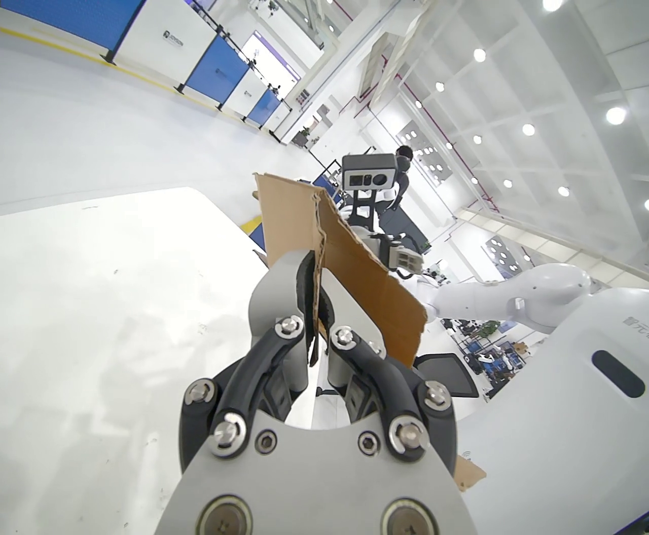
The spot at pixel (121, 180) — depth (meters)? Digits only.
1.531
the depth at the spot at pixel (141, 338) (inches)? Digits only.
13.6
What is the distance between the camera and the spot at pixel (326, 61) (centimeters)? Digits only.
525.9
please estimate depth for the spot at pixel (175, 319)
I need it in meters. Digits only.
0.407
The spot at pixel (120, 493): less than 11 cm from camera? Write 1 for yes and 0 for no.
0
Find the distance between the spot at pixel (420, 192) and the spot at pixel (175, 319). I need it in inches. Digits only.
303.5
